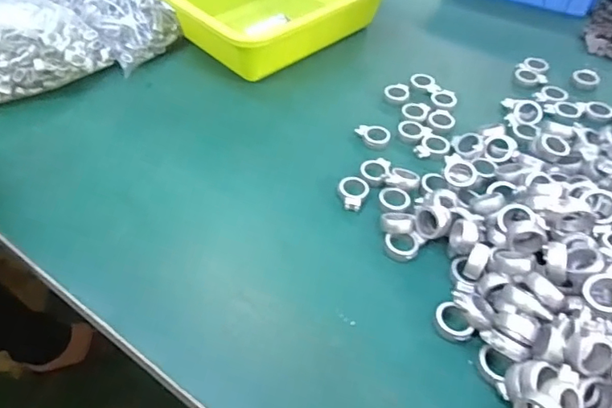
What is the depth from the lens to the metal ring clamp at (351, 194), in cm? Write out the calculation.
Opposite edges: (354, 176), (354, 211)
Physical span across the view ≈ 3.2 cm
Span in pixels = 211 − 176 = 35 px
Focal length ≈ 500 px
Depth = focal length × physical span / span in pixels = 500 × 3.2 / 35 = 45.7 cm
